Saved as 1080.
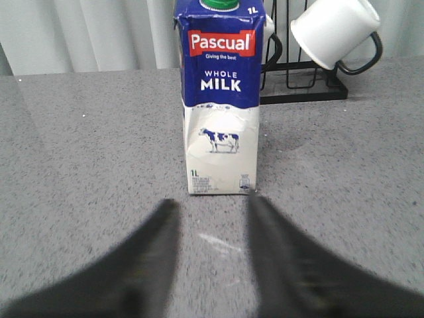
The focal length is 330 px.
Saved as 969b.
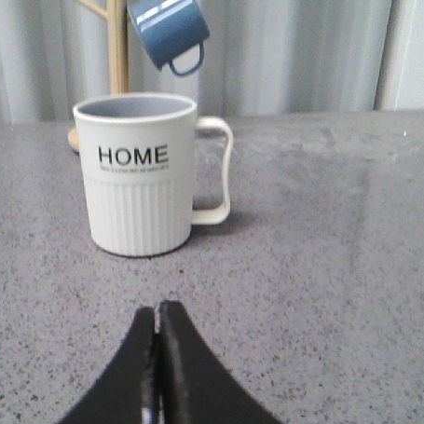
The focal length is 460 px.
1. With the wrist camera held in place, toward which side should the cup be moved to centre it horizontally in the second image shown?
Right
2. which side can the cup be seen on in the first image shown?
Right
